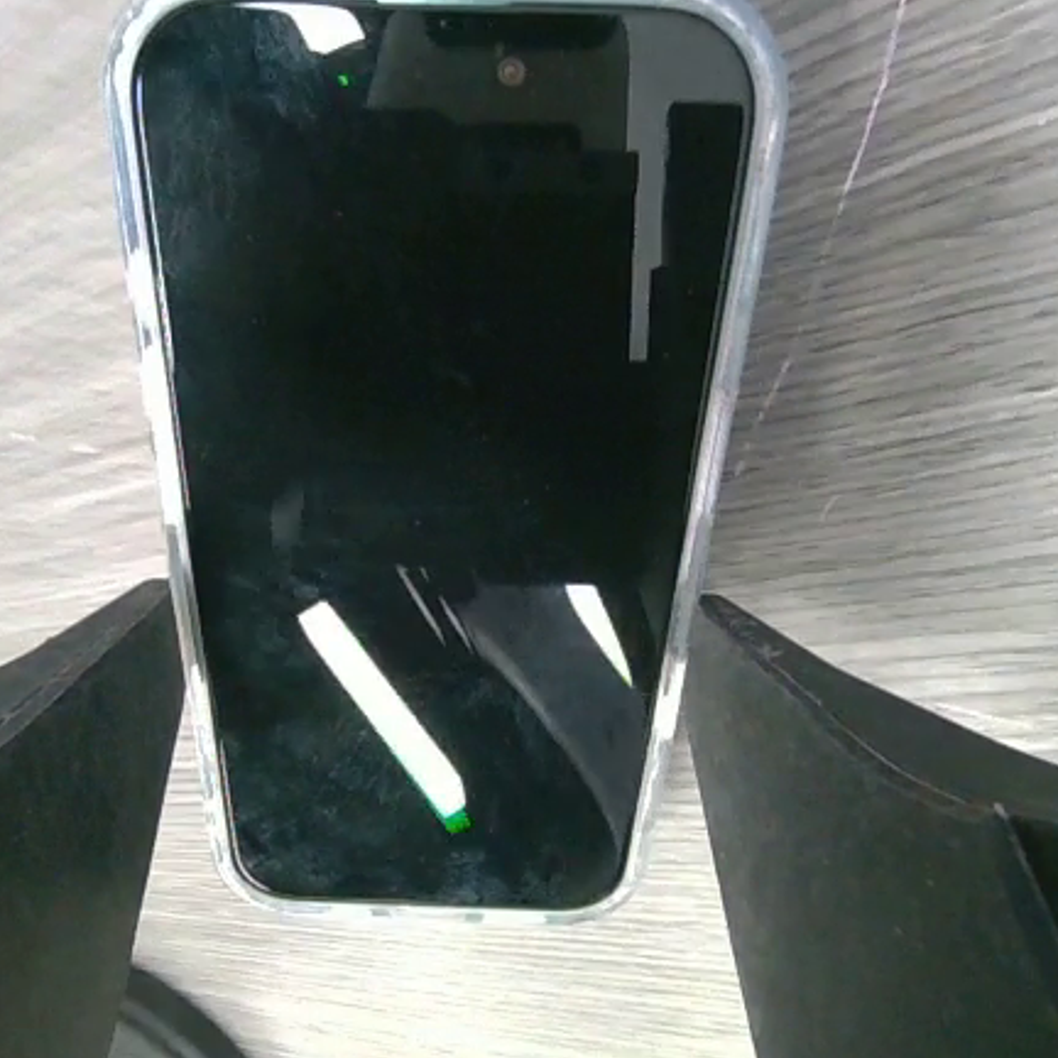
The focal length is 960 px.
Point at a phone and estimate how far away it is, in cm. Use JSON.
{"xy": [442, 206], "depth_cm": 11.2}
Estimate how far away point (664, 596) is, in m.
0.137
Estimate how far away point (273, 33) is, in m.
0.104
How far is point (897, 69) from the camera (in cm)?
12.3
